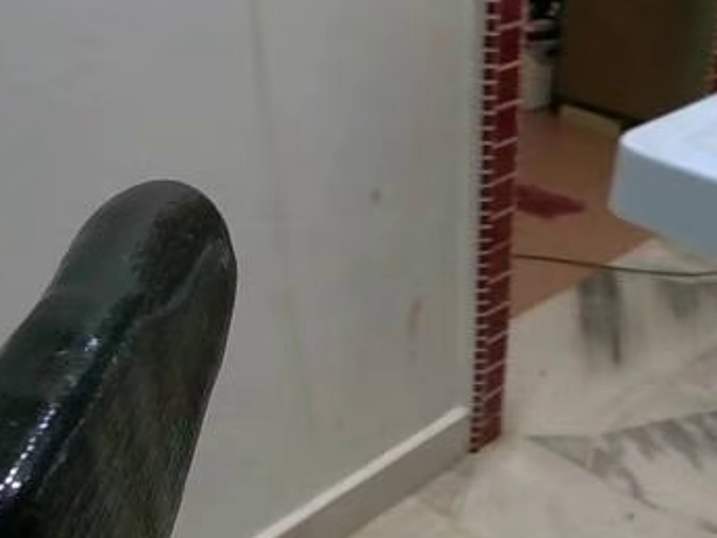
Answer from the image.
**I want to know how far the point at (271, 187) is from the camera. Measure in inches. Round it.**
It's roughly 36 in from the lens.

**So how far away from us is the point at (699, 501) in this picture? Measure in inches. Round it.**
The point at (699, 501) sits about 47 in away.

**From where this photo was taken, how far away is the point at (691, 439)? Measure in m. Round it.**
I'd say 1.29 m.

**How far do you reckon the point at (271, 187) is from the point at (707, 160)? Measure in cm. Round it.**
I get 55 cm.

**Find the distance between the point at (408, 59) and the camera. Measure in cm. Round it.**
Estimated at 97 cm.

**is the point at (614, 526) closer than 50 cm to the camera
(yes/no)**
no

